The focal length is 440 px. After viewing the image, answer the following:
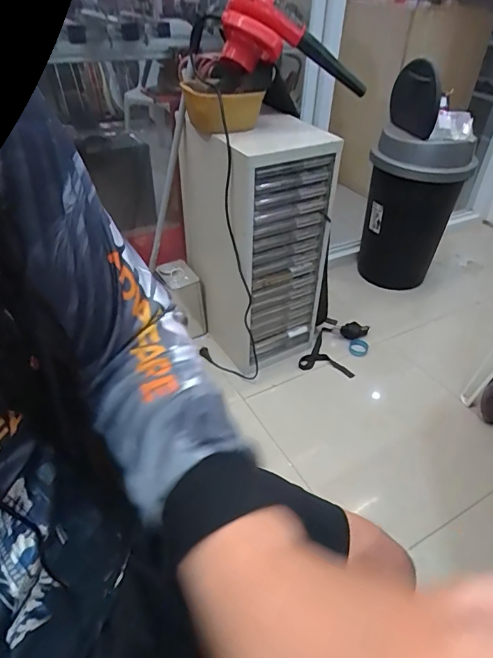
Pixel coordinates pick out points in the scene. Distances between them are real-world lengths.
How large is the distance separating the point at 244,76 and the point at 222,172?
0.780ft

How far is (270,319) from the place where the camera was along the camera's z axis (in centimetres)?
142.9

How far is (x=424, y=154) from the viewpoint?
1.584 metres

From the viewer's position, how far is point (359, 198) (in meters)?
1.916

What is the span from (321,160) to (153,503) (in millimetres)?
1068

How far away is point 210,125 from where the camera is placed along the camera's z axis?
1.127m

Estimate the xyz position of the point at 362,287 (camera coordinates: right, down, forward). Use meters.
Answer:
(0.525, -0.186, 1.993)

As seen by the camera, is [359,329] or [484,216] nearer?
[359,329]

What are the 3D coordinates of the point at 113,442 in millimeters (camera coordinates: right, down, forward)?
(-94, 80, 311)

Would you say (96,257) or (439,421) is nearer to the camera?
(96,257)

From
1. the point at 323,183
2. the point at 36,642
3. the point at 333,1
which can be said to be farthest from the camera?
the point at 333,1

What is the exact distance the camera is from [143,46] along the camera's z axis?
4.943 feet

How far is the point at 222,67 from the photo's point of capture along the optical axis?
1.219 meters

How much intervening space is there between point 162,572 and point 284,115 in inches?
48.84

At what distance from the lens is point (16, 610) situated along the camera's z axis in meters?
0.268

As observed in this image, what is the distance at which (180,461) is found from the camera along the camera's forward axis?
264 mm

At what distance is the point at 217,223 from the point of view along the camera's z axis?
3.964ft

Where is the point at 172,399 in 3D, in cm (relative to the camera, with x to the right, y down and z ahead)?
(-5.1, 4.9, 30.5)

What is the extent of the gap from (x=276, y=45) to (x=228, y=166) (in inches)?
10.97

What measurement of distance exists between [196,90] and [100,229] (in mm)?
997

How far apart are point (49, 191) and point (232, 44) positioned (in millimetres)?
1052

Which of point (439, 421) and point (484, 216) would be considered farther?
point (484, 216)

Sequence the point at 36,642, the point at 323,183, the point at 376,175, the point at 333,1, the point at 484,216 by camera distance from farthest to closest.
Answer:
the point at 484,216 > the point at 376,175 > the point at 333,1 > the point at 323,183 > the point at 36,642
